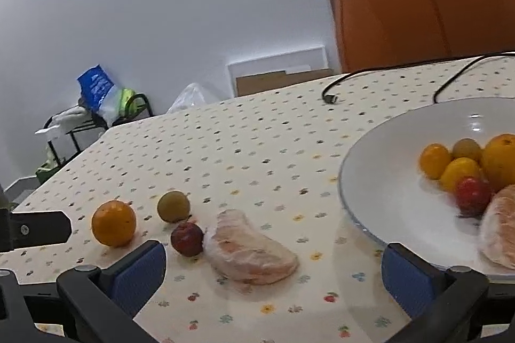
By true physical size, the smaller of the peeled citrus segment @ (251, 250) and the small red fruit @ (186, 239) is the small red fruit.
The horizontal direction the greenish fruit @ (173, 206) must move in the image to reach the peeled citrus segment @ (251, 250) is right.
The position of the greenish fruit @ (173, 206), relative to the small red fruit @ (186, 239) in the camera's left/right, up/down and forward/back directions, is 2.0 cm left, 1.7 cm up and 4.5 cm forward.
